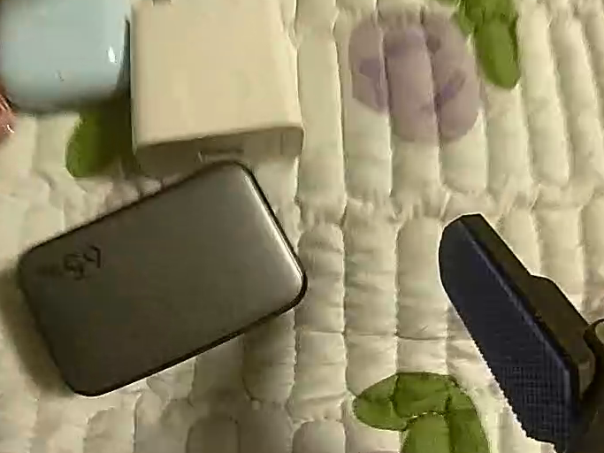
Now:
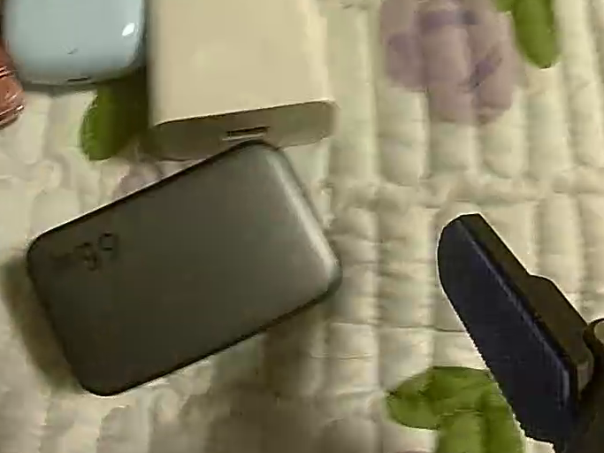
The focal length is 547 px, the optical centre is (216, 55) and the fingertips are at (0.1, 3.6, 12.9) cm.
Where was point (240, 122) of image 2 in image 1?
[216, 143]
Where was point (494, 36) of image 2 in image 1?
[458, 60]
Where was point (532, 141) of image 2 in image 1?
[494, 159]
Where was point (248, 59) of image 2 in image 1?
[224, 84]
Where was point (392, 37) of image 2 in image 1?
[361, 62]
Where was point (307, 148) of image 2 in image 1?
[278, 167]
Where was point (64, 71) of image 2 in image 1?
[51, 95]
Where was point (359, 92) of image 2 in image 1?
[328, 114]
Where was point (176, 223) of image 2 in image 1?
[156, 237]
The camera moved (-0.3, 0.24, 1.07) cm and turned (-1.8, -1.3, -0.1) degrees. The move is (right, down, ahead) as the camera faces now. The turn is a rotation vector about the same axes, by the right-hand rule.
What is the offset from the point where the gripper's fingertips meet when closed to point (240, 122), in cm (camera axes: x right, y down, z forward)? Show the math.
In image 1: (216, 143)
Lens distortion: small
Without the rotation = (216, 143) rotated by (1.8, 1.3, 0.1) degrees = (228, 125)
Shift in x = 228 - 240 = -12 px
Pixels from centre = 228 - 216 = 12 px
Depth = (focal length * move right - pixels from centre * move ahead) / shift = (547 * (-0.3) - 12 * 1.07) / (-12) = (-164.1 - 12.84) / (-12) = -176.94 / (-12) = 14.7 cm
Right of the camera = (x - centre x) * depth / focal length = (240 - 216) * 14.7 / 547 = 0.6 cm
Down from the camera = (y - centre y) * depth / focal length = (122 - 55) * 14.7 / 547 = 1.8 cm
Offset = (right, down, depth) - fingertips = (0.6, 1.8, 14.7) - (0.1, 3.6, 12.9) = (0.5, -1.8, 1.8) cm
Between the fingers? no
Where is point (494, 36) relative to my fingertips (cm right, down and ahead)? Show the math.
In image 1: (458, 60)
Lens distortion: too large to triangulate
Estimated depth ≈ 15.3 cm
Right of the camera ≈ 8.6 cm
Down from the camera ≈ -0.6 cm
Offset = (right, down, depth) - fingertips = (8.6, -0.6, 15.3) - (0.1, 3.6, 12.9) = (8.5, -4.2, 2.4) cm
Between the fingers? no
